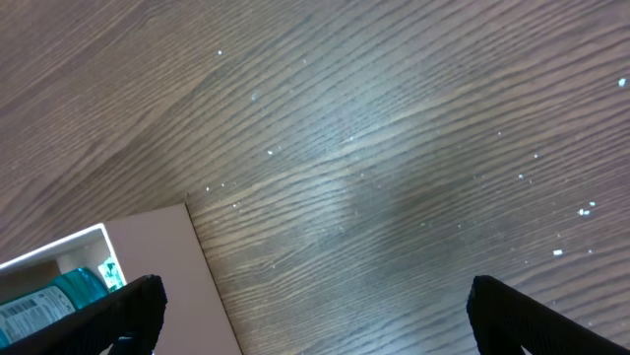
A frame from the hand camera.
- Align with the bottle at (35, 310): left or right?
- I'm going with left.
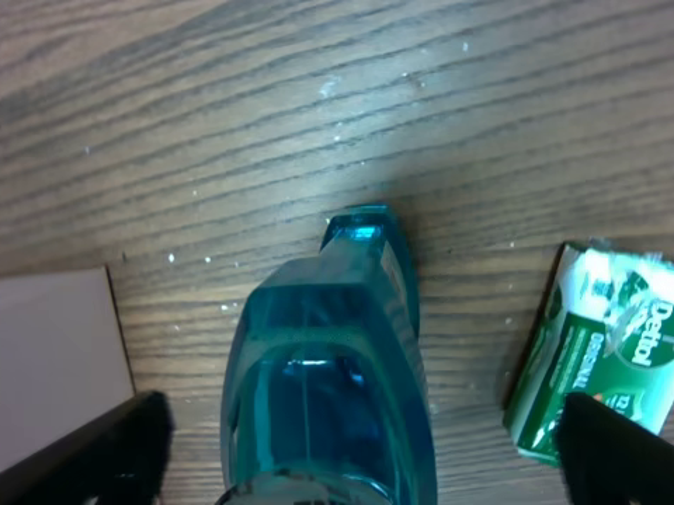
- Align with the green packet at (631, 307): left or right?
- I'm going with right.
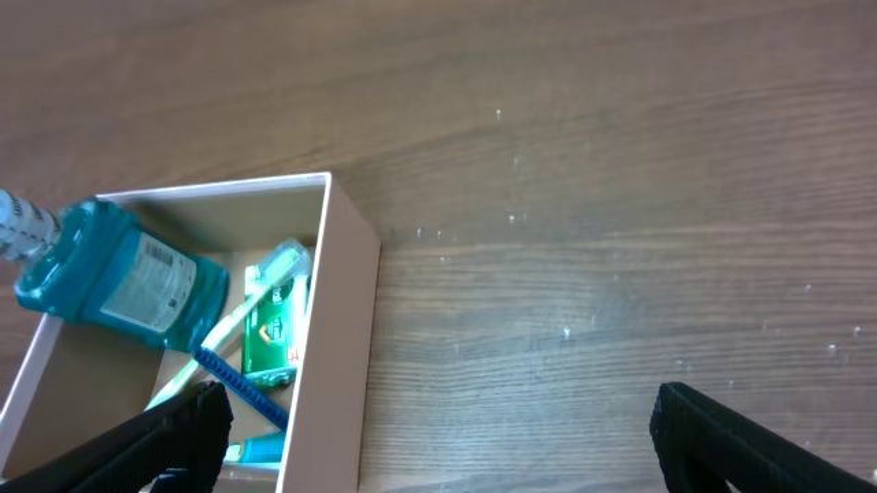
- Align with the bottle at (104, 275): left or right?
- I'm going with left.
